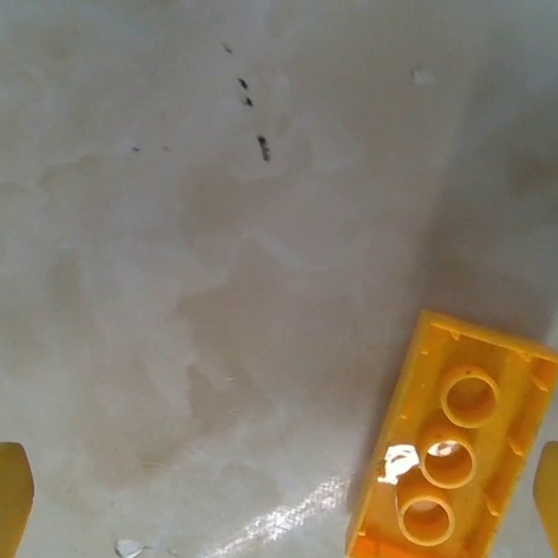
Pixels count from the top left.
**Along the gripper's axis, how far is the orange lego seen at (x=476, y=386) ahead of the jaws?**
3 centimetres.

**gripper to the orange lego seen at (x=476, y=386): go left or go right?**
Right.

